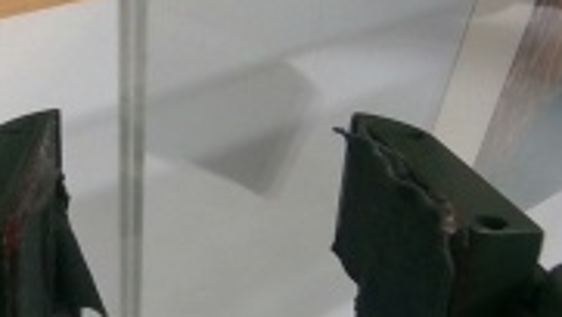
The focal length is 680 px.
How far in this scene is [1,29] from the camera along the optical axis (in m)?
0.305

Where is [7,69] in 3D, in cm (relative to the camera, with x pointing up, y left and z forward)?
(4.0, 12.1, 28.3)

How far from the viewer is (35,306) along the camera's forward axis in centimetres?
7.8

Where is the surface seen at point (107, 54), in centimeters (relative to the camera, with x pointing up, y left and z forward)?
(4.9, 8.2, 30.9)

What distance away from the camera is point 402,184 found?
3.32 inches

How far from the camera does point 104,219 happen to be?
23.5 centimetres

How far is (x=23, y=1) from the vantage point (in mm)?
364

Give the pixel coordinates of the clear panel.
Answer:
(135,147)

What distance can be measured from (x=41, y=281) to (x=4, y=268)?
0.49 inches

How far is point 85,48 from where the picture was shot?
309mm

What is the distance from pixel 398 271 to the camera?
8.5 cm

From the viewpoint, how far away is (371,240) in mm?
92
